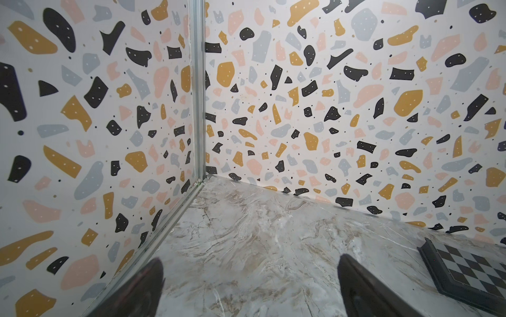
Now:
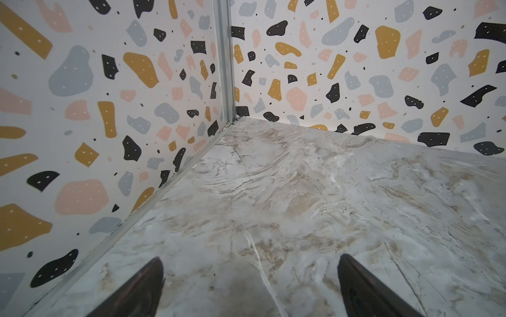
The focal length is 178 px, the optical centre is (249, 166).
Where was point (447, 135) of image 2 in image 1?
[352, 200]
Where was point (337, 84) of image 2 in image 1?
[282, 161]
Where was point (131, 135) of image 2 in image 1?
[123, 212]
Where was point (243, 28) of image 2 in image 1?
[214, 116]
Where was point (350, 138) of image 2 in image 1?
[291, 200]
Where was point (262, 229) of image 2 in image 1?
[225, 286]
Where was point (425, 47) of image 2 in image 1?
[332, 148]
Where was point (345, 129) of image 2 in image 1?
[289, 190]
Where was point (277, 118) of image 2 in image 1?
[240, 178]
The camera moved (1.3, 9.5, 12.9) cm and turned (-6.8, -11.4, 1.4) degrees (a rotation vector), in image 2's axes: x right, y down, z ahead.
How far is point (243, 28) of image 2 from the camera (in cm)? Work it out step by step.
Same point in image 1: (214, 116)
Lens distortion: small, but non-square pixels can throw off triangulation
Depth by eye ≈ 43.8 cm
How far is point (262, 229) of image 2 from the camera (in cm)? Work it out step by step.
Same point in image 1: (225, 286)
Lens distortion: small, but non-square pixels can throw off triangulation
Depth by eye ≈ 24.3 cm
